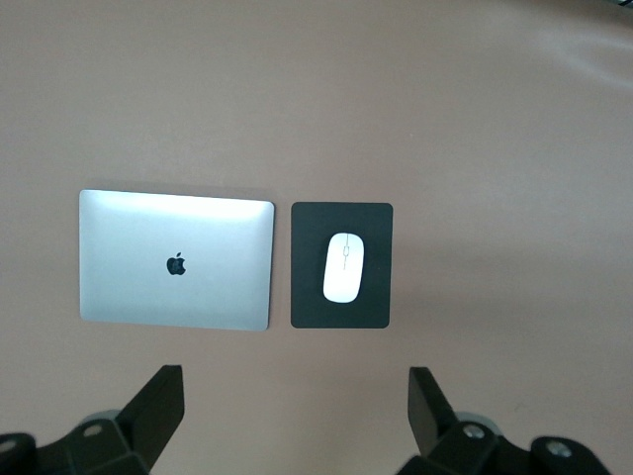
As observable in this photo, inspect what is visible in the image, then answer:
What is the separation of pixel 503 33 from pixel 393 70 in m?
0.186

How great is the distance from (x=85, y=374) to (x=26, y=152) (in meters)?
0.367

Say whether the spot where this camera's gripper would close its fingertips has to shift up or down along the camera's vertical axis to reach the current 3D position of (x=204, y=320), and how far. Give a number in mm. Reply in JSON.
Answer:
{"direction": "down", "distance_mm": 65}

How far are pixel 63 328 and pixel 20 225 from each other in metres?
0.178

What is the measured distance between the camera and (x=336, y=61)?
0.594 meters

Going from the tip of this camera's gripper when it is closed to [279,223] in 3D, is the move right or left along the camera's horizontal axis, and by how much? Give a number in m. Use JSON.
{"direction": "left", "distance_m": 0.054}

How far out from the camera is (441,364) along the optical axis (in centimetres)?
65.4

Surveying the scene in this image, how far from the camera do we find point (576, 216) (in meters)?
0.635

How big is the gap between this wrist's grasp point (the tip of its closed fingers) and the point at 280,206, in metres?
0.469

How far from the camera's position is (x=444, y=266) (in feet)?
2.085

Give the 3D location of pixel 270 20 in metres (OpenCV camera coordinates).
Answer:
(-0.075, -0.340, 0.584)

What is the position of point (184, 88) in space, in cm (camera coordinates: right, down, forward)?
(-20.9, -23.7, 59.0)

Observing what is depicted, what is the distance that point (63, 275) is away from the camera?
61.3cm

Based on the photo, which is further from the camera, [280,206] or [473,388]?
[473,388]

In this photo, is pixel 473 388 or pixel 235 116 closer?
pixel 235 116

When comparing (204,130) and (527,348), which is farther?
(527,348)

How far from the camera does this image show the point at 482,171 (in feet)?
2.038

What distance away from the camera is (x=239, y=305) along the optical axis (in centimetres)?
62.1

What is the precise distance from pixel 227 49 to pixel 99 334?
0.501 m

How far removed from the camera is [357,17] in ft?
1.931

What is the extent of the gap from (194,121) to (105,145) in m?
0.145

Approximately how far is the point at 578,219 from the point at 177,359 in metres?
0.709

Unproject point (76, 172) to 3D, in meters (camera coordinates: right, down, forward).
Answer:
(-0.381, -0.108, 0.597)

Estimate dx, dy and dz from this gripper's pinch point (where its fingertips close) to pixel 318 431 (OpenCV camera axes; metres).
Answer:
(0.009, 0.266, 0.494)

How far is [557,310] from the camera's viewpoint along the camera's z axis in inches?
25.64
